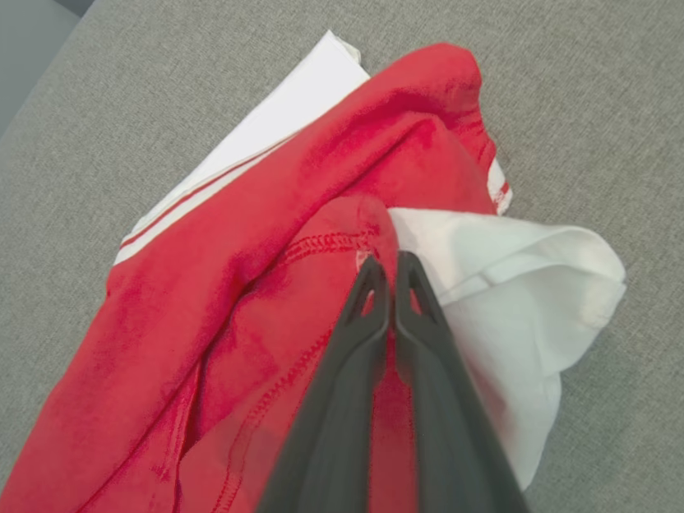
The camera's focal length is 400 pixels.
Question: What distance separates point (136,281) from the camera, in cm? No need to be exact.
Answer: 16

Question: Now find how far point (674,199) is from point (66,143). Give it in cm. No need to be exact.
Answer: 34

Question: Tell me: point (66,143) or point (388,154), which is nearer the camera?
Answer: point (388,154)

